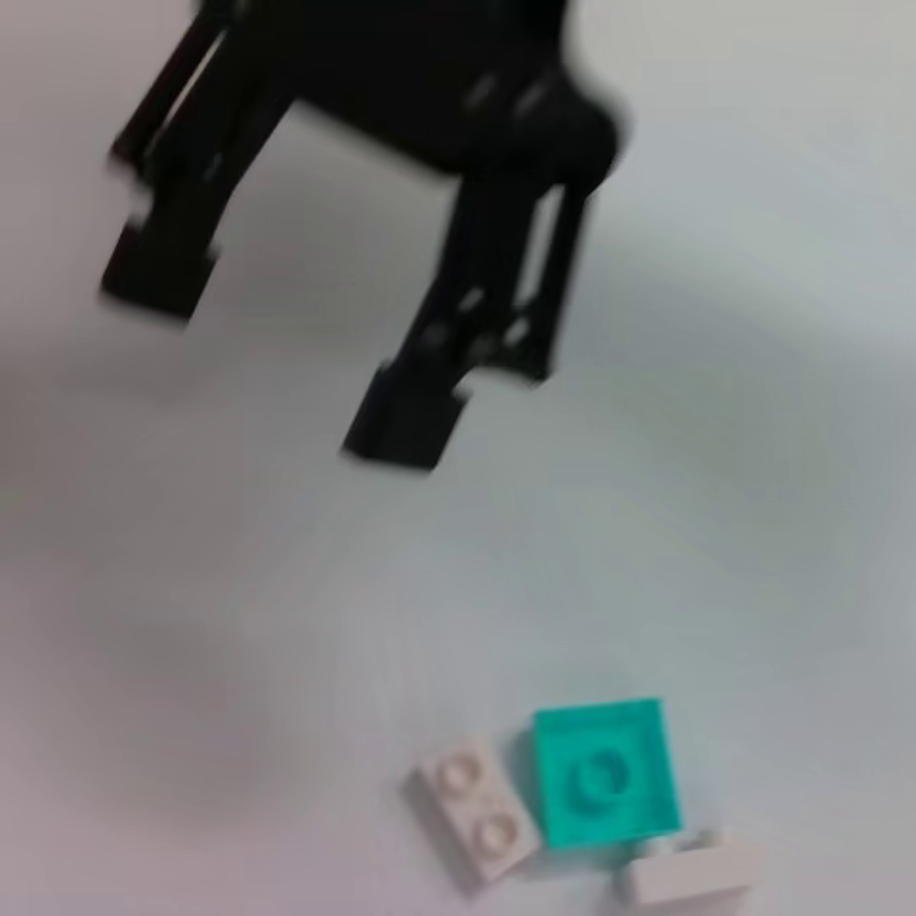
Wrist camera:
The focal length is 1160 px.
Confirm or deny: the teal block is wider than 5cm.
no
